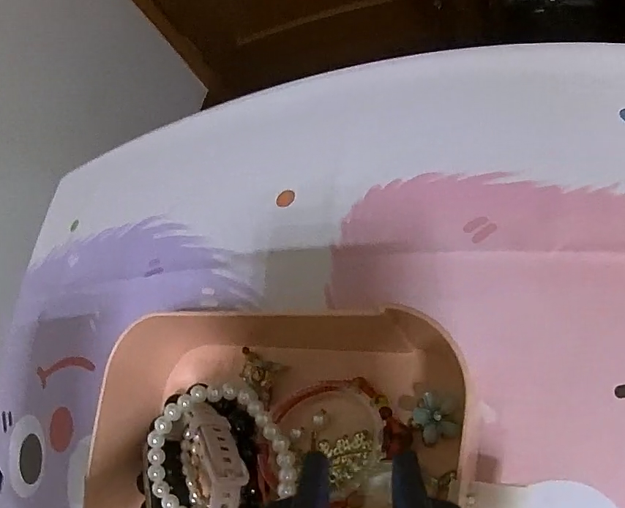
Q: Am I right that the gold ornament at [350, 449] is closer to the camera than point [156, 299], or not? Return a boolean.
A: True
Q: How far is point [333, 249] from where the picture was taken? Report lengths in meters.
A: 0.239 meters
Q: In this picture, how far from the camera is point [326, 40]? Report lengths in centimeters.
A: 132.4 centimeters
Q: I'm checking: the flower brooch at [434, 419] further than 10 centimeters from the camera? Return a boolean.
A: True
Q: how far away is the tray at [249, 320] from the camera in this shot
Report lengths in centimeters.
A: 18.9 centimeters
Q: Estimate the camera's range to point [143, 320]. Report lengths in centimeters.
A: 21.0 centimeters
